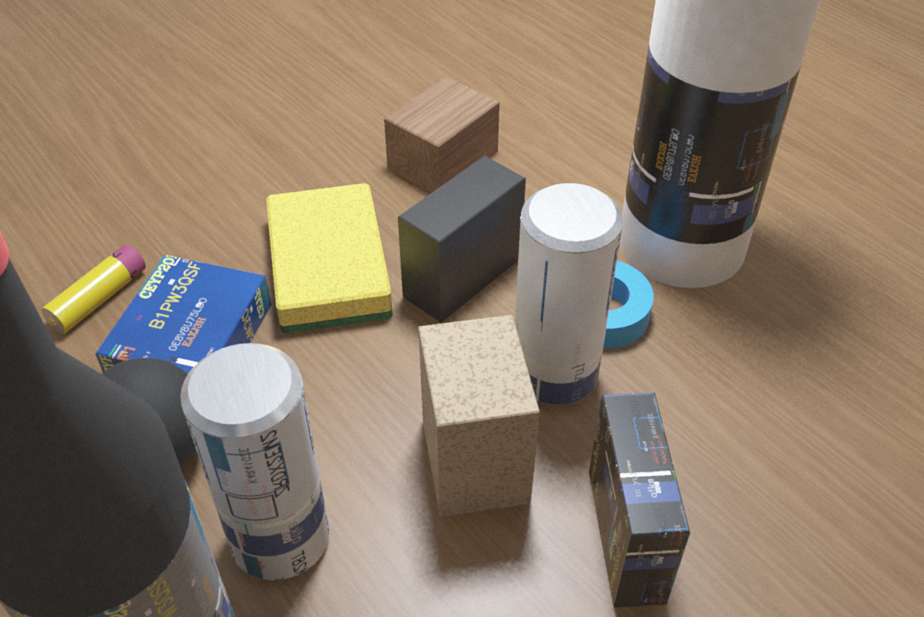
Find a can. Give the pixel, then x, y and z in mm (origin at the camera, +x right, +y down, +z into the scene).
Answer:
(565, 287), at (54, -11, 516)

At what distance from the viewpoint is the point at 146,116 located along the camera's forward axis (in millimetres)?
792

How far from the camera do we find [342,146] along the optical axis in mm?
766

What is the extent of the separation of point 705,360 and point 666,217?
93 millimetres

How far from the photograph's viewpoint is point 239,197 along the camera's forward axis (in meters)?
0.724

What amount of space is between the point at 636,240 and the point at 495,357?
19.3 cm

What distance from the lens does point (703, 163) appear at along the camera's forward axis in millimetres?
586

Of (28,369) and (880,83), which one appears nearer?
(28,369)

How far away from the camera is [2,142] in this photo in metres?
0.769

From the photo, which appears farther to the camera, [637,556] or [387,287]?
[387,287]

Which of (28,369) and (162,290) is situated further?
(162,290)

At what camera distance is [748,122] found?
0.564 meters

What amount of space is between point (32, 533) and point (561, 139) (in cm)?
54.7

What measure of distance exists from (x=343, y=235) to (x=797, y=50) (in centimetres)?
30.2

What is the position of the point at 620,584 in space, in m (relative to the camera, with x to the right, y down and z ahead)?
(0.078, 0.136, 0.486)

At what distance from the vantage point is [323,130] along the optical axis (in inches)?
30.70

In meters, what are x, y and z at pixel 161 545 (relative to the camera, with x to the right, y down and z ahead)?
(-0.106, 0.083, 0.347)

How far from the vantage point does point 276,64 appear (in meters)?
0.843
